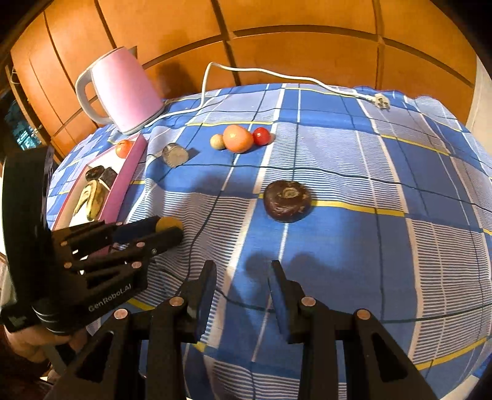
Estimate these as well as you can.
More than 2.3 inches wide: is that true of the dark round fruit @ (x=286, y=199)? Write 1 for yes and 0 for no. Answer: 0
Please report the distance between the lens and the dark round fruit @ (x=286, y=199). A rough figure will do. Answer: The camera is separated from the dark round fruit @ (x=286, y=199) by 6 inches.
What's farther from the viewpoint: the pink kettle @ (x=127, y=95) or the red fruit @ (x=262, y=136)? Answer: In terms of distance to the camera, between the pink kettle @ (x=127, y=95) and the red fruit @ (x=262, y=136) the larger belongs to the pink kettle.
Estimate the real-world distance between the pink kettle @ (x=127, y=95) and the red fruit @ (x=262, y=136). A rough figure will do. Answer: The real-world distance between the pink kettle @ (x=127, y=95) and the red fruit @ (x=262, y=136) is approximately 14 inches.
